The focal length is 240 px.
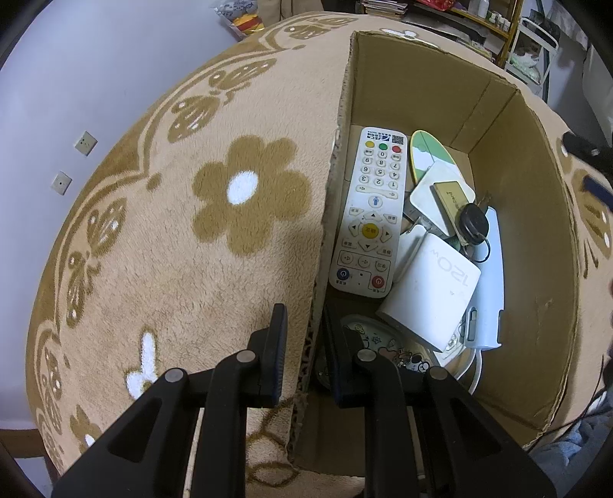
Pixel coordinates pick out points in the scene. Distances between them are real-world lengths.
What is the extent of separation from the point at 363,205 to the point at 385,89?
104 mm

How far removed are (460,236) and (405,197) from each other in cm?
5.8

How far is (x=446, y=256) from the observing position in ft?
0.428

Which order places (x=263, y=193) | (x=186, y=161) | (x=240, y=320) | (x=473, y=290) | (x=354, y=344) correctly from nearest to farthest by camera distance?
(x=354, y=344)
(x=473, y=290)
(x=240, y=320)
(x=263, y=193)
(x=186, y=161)

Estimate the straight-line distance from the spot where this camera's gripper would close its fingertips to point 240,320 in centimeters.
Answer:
6.5

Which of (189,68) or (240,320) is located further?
(189,68)

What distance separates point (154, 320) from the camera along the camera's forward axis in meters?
0.177

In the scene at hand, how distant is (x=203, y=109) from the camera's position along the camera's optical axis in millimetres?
254

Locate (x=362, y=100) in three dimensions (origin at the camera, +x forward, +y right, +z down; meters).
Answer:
(0.173, 0.052, -0.131)

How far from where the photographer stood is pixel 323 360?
13.8 cm

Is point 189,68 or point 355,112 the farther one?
point 189,68

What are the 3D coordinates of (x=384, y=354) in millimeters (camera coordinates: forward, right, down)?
(135, 51, 66)

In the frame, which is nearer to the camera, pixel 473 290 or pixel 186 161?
pixel 473 290

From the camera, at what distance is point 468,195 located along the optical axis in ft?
0.485

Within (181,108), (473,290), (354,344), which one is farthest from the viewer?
(181,108)

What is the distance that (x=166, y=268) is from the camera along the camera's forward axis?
0.190 metres

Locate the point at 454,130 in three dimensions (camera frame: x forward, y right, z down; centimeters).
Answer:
(17.0, 14.4, -11.5)

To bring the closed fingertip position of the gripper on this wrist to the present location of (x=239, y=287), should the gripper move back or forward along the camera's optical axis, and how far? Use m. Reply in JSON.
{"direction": "forward", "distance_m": 0.047}

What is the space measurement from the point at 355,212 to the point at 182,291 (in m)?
0.154

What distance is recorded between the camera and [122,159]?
0.848 feet

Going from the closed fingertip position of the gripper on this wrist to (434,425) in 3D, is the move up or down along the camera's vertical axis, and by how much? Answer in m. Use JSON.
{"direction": "down", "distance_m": 0.018}

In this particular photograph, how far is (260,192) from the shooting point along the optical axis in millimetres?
198

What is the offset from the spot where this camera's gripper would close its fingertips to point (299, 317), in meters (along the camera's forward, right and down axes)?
(0.036, -0.003, 0.014)

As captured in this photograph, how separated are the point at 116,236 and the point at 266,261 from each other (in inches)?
7.44

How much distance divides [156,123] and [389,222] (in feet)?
1.149

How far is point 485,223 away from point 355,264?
0.098m

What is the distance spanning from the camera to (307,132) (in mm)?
210
